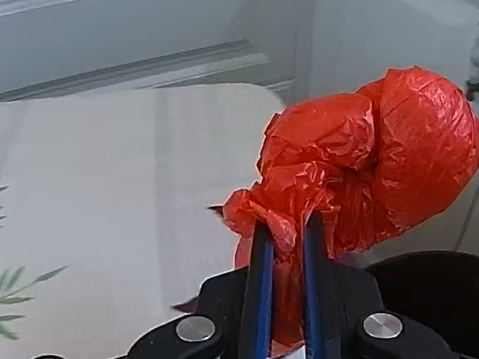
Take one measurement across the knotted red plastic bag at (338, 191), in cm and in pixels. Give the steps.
Physical span: about 4.6 cm
Endpoints: (270, 120), (384, 240)
Span in the image = sqrt((384 - 270)^2 + (240 - 120)^2) = 166 px
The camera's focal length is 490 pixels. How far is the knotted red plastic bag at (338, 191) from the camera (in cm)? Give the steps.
Depth = focal length * physical span / span in the image = 490 * 4.6 / 166 = 13.6 cm
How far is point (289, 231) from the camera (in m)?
0.111
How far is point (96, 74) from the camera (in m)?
0.676
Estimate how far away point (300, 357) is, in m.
0.217
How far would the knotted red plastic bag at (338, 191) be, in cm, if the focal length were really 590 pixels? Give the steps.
Depth = focal length * physical span / span in the image = 590 * 4.6 / 166 = 16.3 cm
